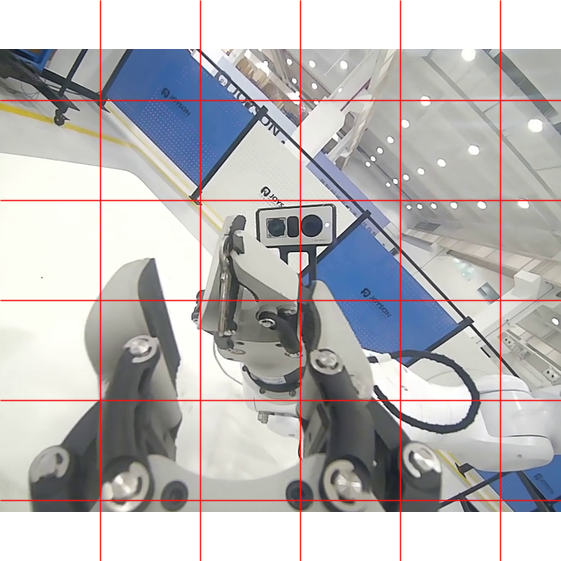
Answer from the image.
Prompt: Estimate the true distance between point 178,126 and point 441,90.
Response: approximately 13.7 ft

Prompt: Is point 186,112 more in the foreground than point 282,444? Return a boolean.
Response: false

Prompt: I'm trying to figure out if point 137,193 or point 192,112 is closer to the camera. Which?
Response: point 137,193

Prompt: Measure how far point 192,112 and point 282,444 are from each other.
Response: approximately 10.6 ft

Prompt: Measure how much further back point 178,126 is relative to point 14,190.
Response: approximately 8.5 ft

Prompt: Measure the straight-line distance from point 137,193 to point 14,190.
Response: approximately 0.9 ft

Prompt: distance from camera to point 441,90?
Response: approximately 15.5 ft

